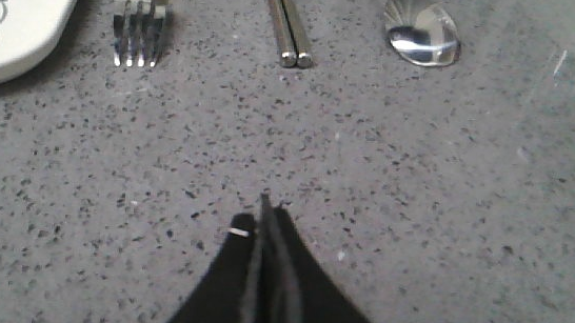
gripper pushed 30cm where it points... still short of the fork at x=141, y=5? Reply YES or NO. NO
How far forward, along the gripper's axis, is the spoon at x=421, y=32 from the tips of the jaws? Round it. 15cm
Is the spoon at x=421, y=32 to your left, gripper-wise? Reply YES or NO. NO
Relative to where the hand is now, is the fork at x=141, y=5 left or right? left
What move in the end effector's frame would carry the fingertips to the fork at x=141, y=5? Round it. 5cm to the left / 3cm up / 14cm forward
